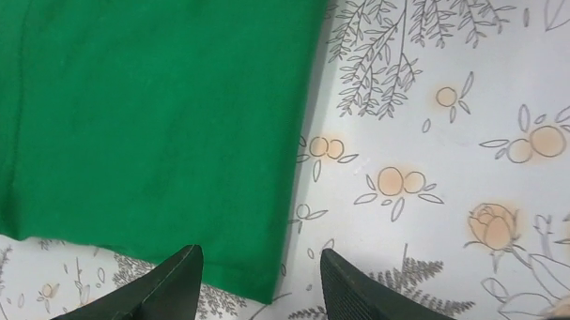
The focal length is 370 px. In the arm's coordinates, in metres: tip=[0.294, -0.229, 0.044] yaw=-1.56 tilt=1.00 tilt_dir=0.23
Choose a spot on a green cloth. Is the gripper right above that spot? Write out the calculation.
Green cloth: pixel (136, 108)
Spot straight below the gripper: (274, 253)
Error right in the image ≈ -0.076 m
Error up in the image ≈ 0.076 m
Image right, in the arm's axes = (cos(yaw), sin(yaw)) = (cos(-1.56), sin(-1.56)) = (0.011, -1.000)
Image up, in the arm's axes = (-sin(yaw), cos(yaw)) = (1.000, 0.011)
Move = error right × image right + error up × image up = -0.076 × (0.011, -1.000) + 0.076 × (1.000, 0.011) = (0.075, 0.077) m
New position = tip + move = (0.294, -0.229) + (0.075, 0.077) = (0.369, -0.152) m
Distance to move = √(0.075² + 0.077²) = 0.107 m
Lined up (within 0.02 m)? 0.107 ≥ 0.02, so no
